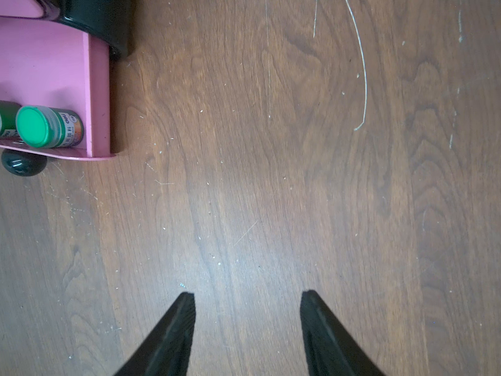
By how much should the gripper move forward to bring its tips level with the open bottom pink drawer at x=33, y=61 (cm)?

17.9 centimeters

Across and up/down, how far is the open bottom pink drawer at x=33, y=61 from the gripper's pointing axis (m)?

0.224 meters left / 0.097 meters up

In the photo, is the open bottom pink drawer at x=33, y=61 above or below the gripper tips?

above

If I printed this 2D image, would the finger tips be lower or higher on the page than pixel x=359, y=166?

lower

